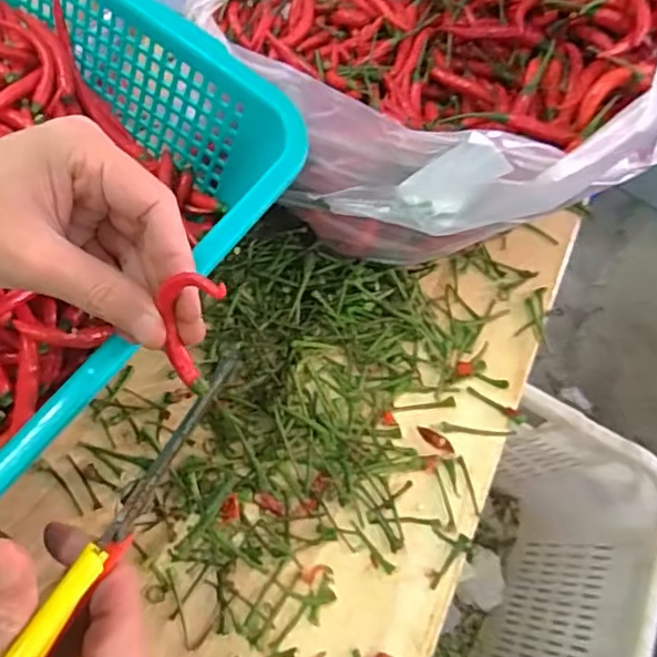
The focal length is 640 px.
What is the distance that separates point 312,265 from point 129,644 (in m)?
0.25

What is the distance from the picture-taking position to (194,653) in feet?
1.17

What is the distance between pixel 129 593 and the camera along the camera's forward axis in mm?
283

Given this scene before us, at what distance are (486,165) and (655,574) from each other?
765 millimetres

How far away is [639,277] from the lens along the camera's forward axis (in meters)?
1.50

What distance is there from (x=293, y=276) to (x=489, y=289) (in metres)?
0.14

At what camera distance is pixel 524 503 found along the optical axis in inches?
48.96

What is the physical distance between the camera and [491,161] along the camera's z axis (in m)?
0.38

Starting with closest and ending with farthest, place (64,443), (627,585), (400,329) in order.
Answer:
(64,443), (400,329), (627,585)

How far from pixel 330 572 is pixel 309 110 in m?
0.26

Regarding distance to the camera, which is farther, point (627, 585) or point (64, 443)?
point (627, 585)

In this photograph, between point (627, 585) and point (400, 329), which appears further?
point (627, 585)

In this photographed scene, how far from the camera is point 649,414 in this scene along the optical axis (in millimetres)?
1406

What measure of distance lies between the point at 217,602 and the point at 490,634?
905mm

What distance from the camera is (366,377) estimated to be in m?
0.44

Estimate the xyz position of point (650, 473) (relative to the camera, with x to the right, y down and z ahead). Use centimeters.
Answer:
(39.6, 17.5, 100.0)

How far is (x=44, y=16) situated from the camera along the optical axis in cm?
39.4

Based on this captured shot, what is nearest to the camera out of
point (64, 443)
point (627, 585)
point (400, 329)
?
point (64, 443)

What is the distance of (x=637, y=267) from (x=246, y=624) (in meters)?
1.35

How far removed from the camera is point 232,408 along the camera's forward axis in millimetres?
403

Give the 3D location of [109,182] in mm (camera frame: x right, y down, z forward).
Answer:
(-88, -59, 238)

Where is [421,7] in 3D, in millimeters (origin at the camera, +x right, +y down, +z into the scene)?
(70, -266, 528)
